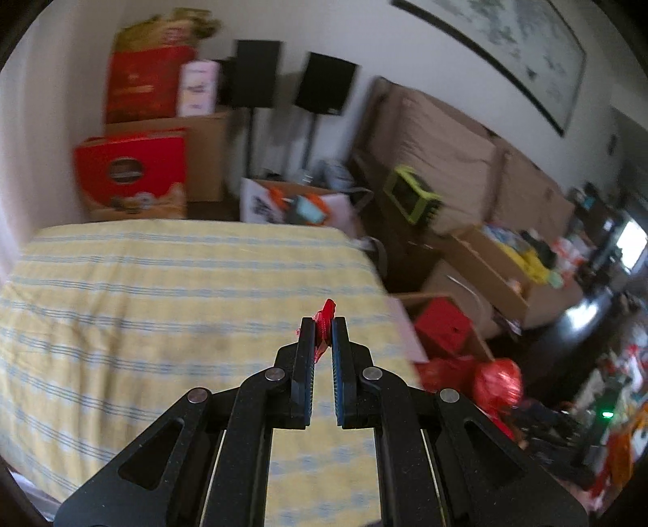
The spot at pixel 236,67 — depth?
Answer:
Approximately 53.3 cm.
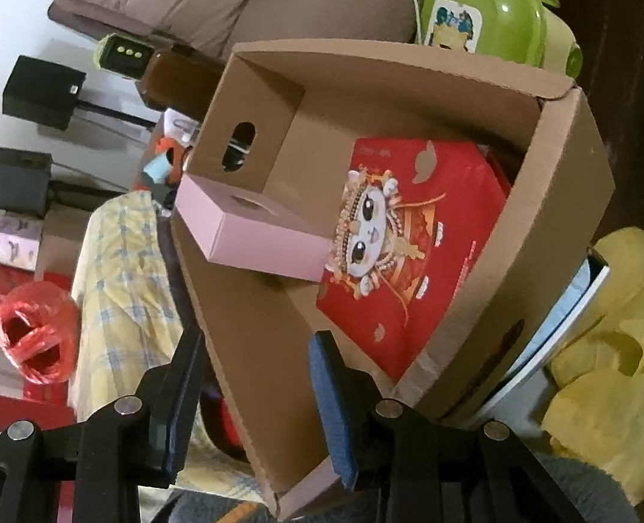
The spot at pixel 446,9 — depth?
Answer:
Approximately 37.5 cm.
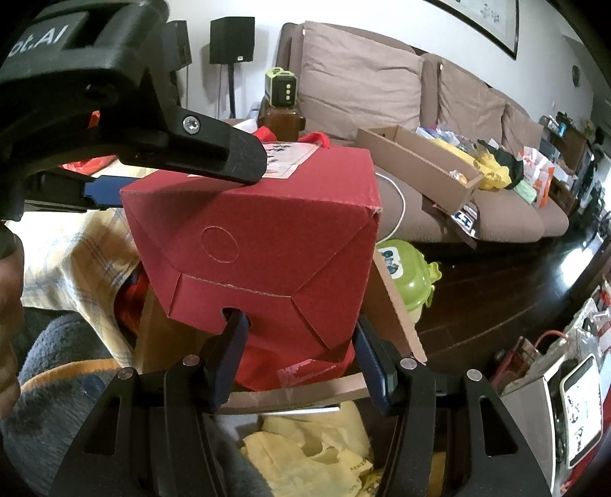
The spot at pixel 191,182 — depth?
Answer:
Approximately 8.1 cm.
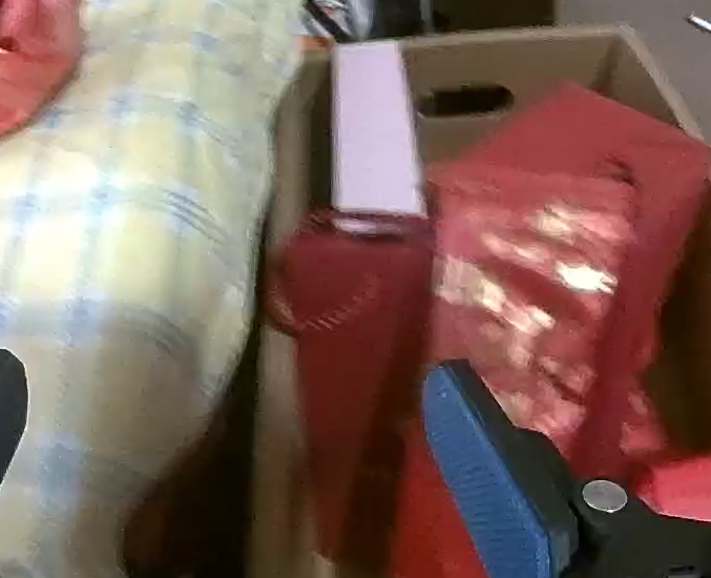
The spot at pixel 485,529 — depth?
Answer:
Approximately 9.0 cm.
